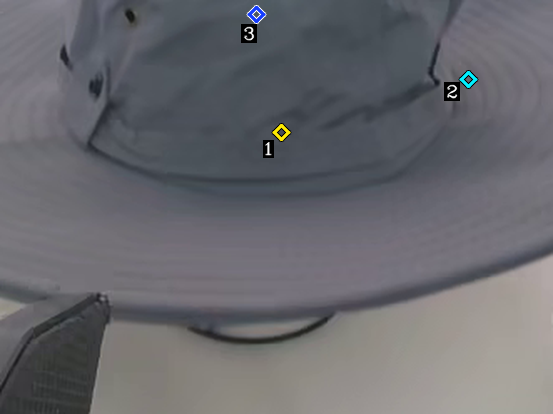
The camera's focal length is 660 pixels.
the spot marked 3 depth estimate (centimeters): 22.1
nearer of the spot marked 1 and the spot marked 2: spot marked 1
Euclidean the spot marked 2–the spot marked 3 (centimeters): 10.0
